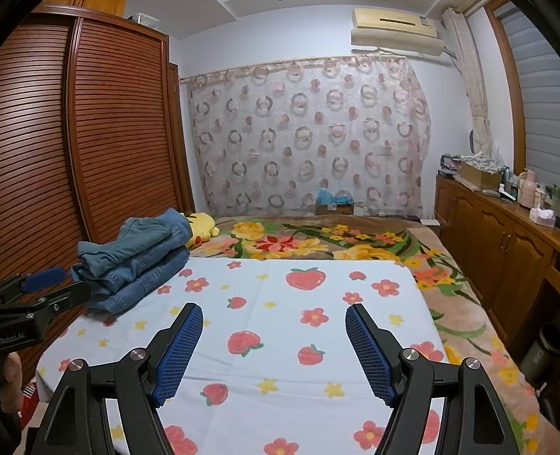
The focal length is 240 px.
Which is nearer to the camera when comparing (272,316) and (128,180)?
(272,316)

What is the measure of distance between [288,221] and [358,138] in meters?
1.018

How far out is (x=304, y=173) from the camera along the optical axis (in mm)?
2035

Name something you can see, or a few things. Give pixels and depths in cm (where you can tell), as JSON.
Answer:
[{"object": "flowered blanket", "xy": [314, 241], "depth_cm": 106.8}, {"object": "yellow plush toy", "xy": [201, 229], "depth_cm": 116.3}, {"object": "wooden cabinet", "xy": [509, 246]}]

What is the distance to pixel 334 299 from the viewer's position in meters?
0.371

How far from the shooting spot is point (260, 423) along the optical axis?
181 mm

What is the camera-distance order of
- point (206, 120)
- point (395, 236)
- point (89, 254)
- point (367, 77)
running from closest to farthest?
point (89, 254) → point (395, 236) → point (367, 77) → point (206, 120)

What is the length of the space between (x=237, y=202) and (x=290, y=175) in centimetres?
56.0

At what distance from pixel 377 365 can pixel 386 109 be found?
2116 millimetres

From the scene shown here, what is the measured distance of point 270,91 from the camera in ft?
5.971

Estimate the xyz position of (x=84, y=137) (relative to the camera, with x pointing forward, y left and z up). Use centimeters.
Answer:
(62.0, 71.2, 35.3)

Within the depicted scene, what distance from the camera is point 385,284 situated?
389 mm

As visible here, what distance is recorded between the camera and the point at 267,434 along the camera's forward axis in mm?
168

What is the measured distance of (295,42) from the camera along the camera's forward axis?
5.341ft

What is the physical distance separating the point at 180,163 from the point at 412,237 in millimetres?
1322

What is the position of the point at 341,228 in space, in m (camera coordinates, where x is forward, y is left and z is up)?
(1.207, -0.315, -0.004)

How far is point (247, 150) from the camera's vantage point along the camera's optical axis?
204.5cm

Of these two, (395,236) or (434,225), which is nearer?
(395,236)
